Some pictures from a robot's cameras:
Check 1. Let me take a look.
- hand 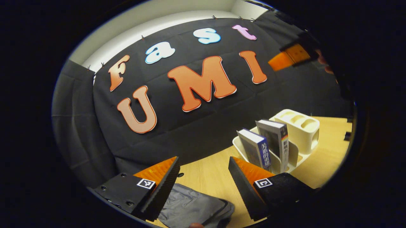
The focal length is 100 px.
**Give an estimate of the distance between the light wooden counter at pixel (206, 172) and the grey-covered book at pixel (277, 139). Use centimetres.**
45.1 cm.

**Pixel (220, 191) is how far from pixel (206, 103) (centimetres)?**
55.7 cm.

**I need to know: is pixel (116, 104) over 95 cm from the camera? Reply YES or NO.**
NO.

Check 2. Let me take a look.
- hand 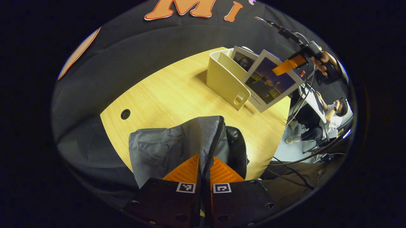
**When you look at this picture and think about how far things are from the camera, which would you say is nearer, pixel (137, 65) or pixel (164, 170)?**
Pixel (164, 170).

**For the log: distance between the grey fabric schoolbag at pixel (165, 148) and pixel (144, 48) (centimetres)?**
48.1 cm.

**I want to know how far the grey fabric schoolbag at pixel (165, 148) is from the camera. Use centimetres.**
31.0 cm.

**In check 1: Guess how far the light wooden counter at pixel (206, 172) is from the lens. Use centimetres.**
51.7 cm.

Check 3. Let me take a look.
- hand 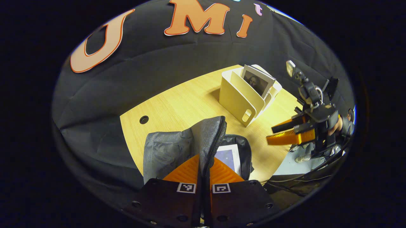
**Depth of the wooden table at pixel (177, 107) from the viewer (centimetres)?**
52.8 cm.

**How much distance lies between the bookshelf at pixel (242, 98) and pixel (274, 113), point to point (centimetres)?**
31.4 cm.

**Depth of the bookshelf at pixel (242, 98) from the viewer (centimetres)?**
37.4 cm.

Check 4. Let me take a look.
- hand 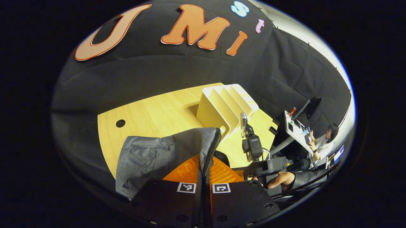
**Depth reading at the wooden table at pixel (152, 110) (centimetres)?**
52.7 cm.

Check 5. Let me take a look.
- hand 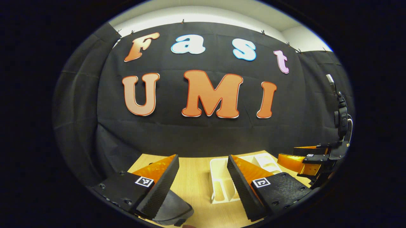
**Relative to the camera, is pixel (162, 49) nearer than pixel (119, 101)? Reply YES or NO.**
YES.

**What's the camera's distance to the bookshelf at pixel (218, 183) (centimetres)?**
46.9 cm.

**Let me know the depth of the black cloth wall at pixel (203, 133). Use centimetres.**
67.6 cm.

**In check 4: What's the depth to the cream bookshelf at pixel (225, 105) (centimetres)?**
48.6 cm.

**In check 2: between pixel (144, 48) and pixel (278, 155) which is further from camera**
Pixel (278, 155).

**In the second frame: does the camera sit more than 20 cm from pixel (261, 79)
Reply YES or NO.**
YES.

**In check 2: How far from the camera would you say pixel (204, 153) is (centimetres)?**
11.8 cm.

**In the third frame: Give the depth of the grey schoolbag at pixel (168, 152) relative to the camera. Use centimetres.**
34.4 cm.

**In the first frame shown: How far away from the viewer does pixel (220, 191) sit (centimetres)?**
32.3 cm.

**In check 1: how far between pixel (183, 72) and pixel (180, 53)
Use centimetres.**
17.9 cm.

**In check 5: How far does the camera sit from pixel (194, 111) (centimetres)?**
61.4 cm.

